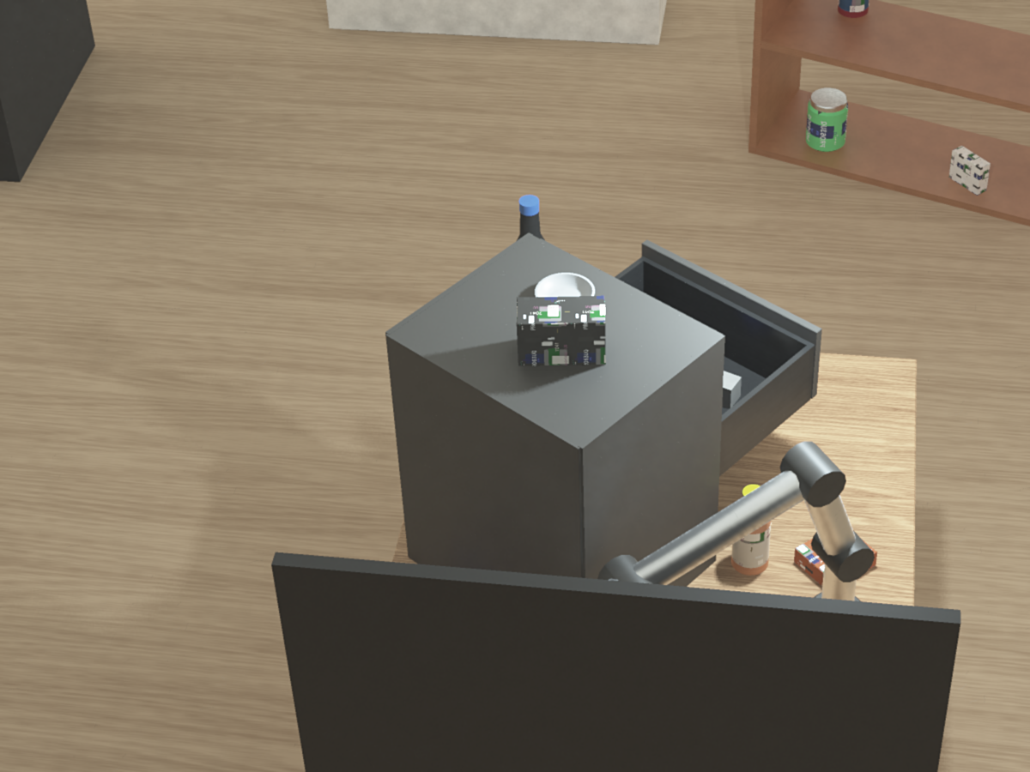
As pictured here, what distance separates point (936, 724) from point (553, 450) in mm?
576

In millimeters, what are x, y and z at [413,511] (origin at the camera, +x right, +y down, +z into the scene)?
(-143, 177, 2927)

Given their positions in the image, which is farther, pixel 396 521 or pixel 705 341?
pixel 396 521

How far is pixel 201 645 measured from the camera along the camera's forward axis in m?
3.711

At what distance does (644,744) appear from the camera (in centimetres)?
245.7

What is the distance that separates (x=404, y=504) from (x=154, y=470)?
4.093 ft

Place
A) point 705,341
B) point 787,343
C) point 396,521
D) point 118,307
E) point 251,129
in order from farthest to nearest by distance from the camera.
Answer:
1. point 251,129
2. point 118,307
3. point 396,521
4. point 787,343
5. point 705,341

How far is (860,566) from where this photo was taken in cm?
276.7

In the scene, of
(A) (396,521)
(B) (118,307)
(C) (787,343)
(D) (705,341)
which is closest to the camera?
(D) (705,341)

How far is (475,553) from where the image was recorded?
2867 millimetres

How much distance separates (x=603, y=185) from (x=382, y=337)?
69.9cm

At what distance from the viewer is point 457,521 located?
2855 mm

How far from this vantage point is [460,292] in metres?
2.790

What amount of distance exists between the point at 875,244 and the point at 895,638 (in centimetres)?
233.8

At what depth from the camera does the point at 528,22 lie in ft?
16.869

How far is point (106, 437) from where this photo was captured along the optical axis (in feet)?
13.552

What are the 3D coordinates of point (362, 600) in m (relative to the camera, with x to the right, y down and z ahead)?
(-0.173, 0.244, 2.362)

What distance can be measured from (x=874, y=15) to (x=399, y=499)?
1602 mm

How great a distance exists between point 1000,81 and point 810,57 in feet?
1.343

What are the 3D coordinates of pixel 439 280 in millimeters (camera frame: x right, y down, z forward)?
(-163, -225, 4466)

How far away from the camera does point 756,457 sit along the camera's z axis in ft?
10.296

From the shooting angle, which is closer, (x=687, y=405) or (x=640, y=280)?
(x=687, y=405)
